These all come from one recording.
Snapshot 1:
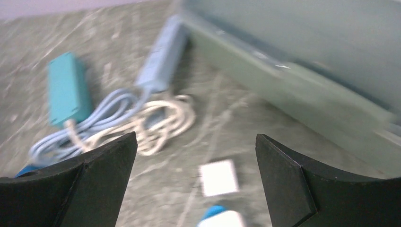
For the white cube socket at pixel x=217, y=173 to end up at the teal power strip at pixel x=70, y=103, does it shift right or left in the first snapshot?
left

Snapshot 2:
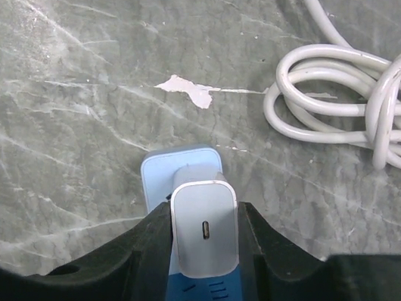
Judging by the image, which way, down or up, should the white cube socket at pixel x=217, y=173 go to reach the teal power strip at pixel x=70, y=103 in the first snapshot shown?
up

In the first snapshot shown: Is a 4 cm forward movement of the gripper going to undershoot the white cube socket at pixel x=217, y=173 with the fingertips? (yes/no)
no

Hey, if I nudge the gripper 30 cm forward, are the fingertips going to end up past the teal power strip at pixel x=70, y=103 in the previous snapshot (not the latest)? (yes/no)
yes

